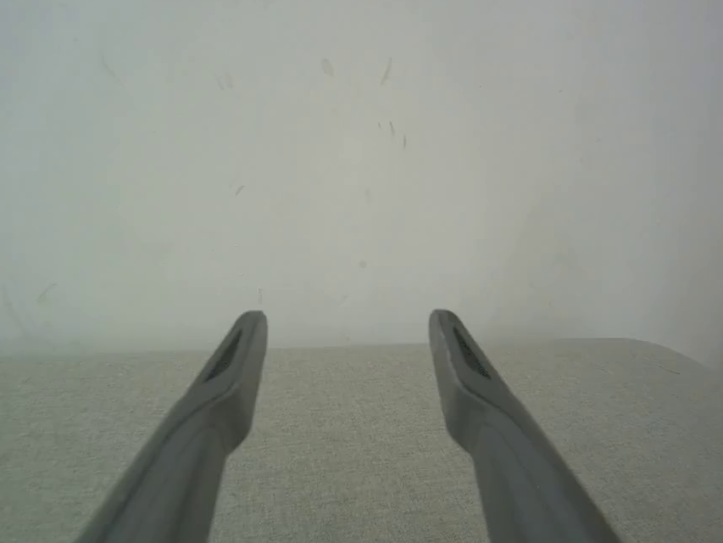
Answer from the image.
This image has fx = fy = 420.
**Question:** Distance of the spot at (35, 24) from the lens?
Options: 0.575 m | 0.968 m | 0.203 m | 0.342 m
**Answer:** 0.342 m

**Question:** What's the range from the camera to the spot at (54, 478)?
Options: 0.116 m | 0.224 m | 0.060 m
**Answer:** 0.224 m

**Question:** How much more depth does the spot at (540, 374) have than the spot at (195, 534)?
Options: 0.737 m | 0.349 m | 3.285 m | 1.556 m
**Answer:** 0.349 m

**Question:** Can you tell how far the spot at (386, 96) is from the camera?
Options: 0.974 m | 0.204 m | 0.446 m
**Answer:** 0.446 m

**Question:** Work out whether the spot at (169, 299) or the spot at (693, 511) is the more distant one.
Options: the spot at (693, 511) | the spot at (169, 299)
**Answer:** the spot at (169, 299)

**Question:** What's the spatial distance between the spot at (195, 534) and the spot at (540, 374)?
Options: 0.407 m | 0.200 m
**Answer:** 0.407 m

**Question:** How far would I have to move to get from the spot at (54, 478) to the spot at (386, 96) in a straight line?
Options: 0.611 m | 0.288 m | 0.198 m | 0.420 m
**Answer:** 0.420 m

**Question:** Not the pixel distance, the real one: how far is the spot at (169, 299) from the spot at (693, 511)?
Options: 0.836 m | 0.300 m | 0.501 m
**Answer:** 0.501 m

